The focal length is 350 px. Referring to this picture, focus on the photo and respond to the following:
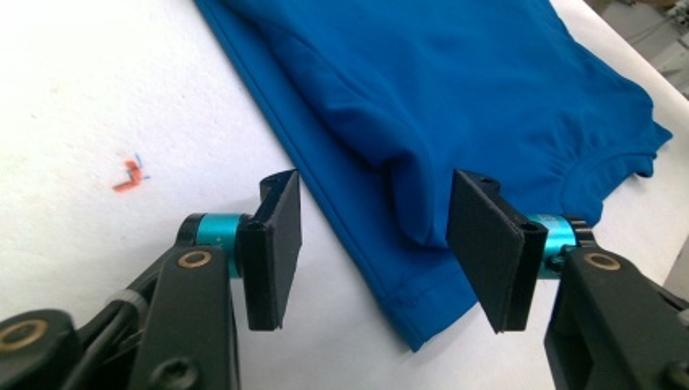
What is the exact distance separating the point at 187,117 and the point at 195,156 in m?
0.02

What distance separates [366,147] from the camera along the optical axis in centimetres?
13.9

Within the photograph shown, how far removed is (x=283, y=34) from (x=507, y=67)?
16.8 centimetres

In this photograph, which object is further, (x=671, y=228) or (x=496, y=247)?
(x=671, y=228)

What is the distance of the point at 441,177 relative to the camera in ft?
0.50

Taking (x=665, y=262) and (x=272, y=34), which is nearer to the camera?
(x=272, y=34)

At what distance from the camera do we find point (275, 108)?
0.14 meters

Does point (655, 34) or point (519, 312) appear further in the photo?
point (655, 34)

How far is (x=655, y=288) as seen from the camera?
0.06 m

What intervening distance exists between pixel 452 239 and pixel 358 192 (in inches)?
1.79

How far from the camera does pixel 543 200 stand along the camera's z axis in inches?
7.22

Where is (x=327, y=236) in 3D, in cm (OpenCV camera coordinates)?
(-0.6, 1.5, 12.5)

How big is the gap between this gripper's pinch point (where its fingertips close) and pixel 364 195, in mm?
28

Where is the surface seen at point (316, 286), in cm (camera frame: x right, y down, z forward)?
(-0.9, 3.0, 11.4)

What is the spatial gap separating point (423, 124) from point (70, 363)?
0.15 metres

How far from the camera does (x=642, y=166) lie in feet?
0.80

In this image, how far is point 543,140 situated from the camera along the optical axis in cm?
21.1

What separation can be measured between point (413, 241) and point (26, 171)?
12.3cm

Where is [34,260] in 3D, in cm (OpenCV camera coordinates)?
(-7.7, 1.6, 8.7)

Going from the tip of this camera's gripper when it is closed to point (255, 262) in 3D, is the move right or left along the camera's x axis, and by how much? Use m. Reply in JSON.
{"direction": "left", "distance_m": 0.028}

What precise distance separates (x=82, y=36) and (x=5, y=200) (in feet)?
0.22

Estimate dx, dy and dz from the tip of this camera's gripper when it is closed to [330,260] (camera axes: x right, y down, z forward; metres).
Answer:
(-0.015, 0.021, 0.009)

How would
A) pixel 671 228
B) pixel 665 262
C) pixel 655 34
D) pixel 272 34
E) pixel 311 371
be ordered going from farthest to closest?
1. pixel 655 34
2. pixel 671 228
3. pixel 665 262
4. pixel 272 34
5. pixel 311 371

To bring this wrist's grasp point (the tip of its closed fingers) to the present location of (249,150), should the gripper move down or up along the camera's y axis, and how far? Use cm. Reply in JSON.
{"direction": "up", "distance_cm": 1.8}

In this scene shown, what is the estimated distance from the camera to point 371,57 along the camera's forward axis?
0.596ft

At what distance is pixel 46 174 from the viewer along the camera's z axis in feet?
0.32

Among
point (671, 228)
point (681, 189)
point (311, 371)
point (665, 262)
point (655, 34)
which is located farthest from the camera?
point (655, 34)
